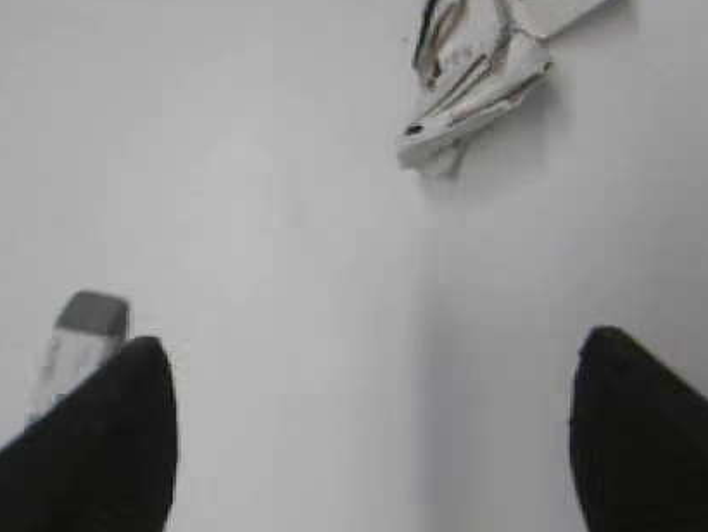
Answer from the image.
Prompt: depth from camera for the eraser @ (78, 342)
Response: 8.9 in.

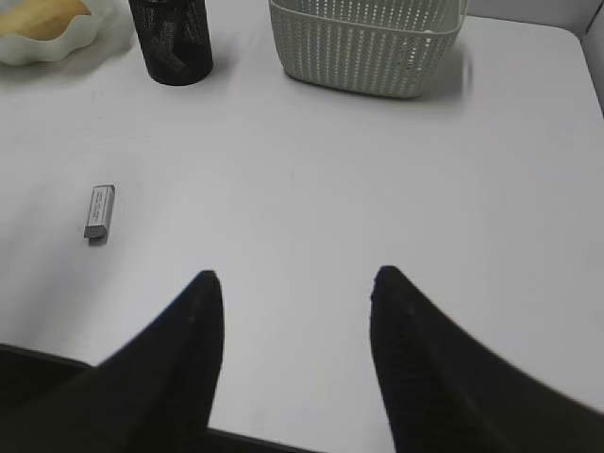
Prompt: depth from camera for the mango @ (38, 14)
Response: 20.0 in.

